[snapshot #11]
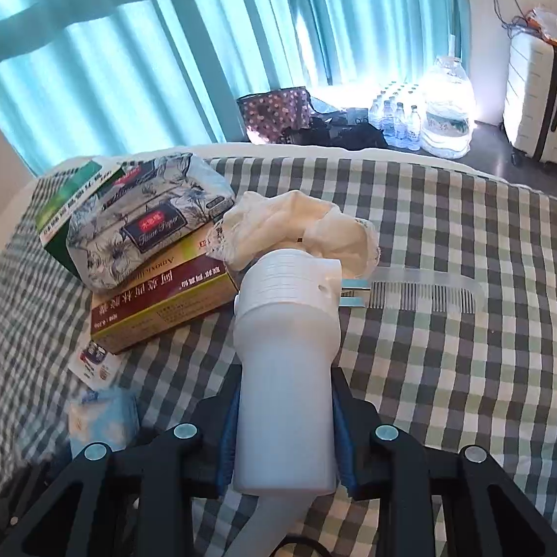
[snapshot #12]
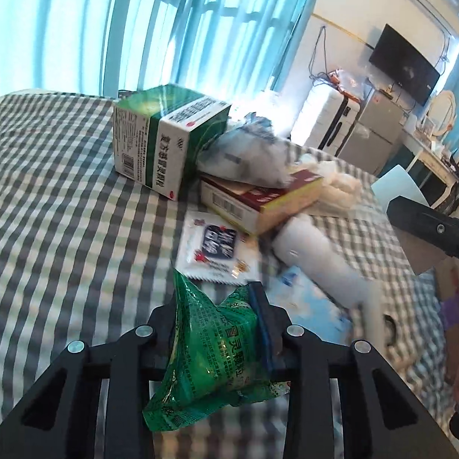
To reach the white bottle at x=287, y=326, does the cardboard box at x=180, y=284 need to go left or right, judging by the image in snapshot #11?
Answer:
right
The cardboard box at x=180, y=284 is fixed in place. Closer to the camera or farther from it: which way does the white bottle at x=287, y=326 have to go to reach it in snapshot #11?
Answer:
farther
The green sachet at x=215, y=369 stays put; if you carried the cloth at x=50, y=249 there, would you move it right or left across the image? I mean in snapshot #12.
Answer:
right
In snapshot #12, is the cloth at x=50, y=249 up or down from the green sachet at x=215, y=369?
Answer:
up
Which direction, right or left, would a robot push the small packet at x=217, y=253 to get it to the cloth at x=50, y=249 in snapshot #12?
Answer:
left
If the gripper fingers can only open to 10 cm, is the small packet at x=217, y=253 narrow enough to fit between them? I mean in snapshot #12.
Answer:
yes
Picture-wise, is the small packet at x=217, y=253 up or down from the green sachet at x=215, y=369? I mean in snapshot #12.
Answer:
up
